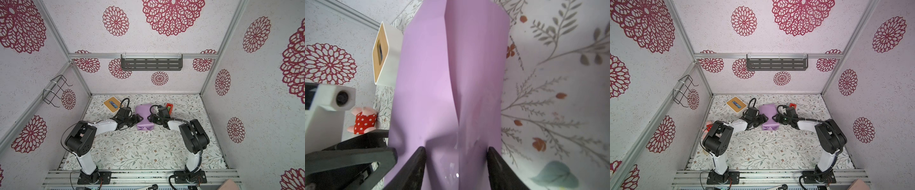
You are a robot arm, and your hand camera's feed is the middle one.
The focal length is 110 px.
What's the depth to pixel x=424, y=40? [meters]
0.098 meters.
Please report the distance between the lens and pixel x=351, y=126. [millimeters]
432 millimeters.
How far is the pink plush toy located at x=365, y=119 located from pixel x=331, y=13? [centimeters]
46.8 centimeters.
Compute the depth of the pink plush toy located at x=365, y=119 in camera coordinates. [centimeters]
41.3 centimeters.
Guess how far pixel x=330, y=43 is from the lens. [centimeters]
46.7 centimeters.
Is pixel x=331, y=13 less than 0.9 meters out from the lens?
Yes.
